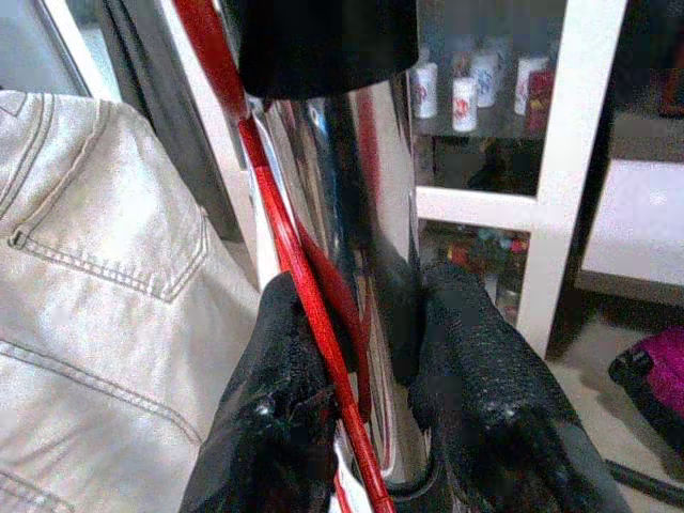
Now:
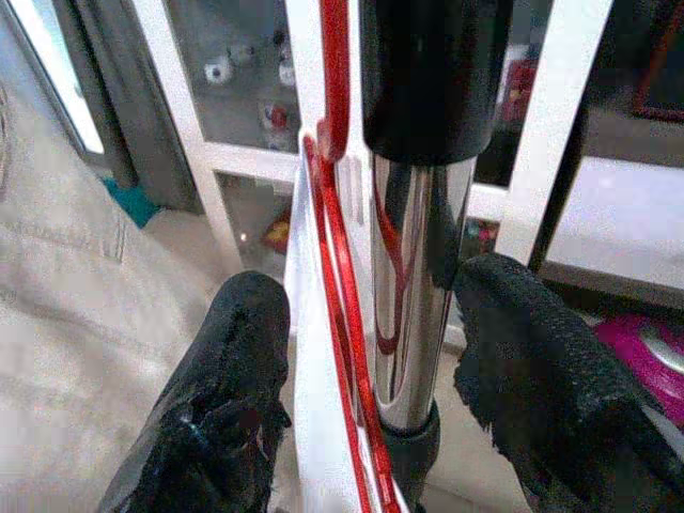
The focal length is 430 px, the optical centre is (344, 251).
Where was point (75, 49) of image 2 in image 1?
[127, 96]
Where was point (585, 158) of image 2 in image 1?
[613, 162]
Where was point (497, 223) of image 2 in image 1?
[528, 234]
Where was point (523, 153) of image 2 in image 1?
[547, 160]
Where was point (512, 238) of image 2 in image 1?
[544, 249]
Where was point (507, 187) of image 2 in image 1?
[534, 196]
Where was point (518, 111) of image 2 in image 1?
[541, 120]
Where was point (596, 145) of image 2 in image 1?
[622, 148]
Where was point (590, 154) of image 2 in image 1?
[617, 157]
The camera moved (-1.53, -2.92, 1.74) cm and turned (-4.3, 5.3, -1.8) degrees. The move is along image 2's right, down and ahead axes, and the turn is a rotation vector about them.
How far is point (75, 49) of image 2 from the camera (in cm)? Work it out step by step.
Match in image 1: (127, 96)
Lens distortion: small
Without the rotation = (127, 96) rotated by (4.3, -5.3, 1.8) degrees = (72, 41)
Disparity in y = 41 - 49 = -8 px, too small to triangulate
Estimated depth: about 104.1 cm
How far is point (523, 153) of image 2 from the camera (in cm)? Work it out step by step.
Match in image 1: (547, 160)
Lens distortion: small
Without the rotation = (547, 160) rotated by (4.3, -5.3, 1.8) degrees = (507, 136)
Disparity in y = 136 - 153 = -17 px
Pixels from centre = 136 - 251 = -115 px
Depth = (focal length * move down - pixels from centre * move ahead) / disparity = (430 * (-2.92) - (-115) * 1.74) / (-17) = (-1255.6 - (-200.1)) / (-17) = -1055.5 / (-17) = 62.1 cm
